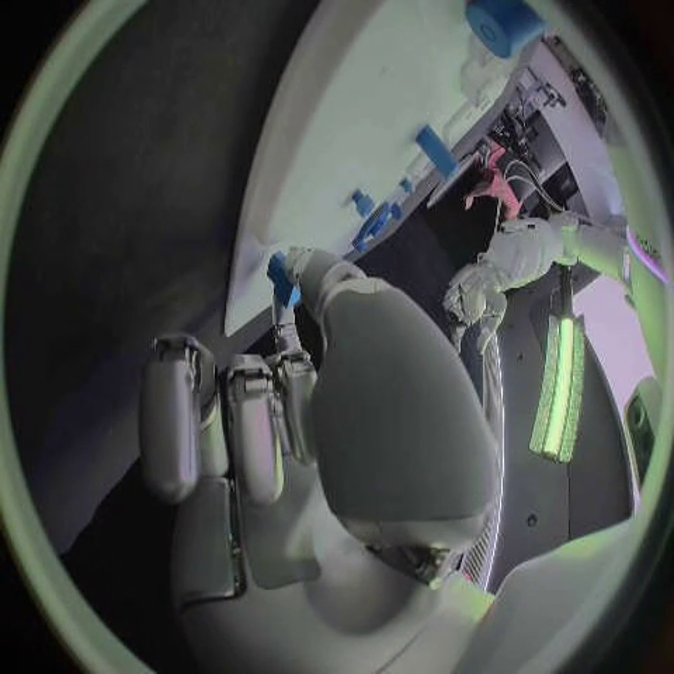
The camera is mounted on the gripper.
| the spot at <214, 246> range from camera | 4 inches |
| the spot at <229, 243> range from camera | 4 inches |
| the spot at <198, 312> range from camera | 5 inches |
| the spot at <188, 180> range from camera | 2 inches |
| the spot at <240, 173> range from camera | 3 inches |
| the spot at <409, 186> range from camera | 9 inches |
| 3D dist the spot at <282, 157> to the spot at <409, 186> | 10 inches |
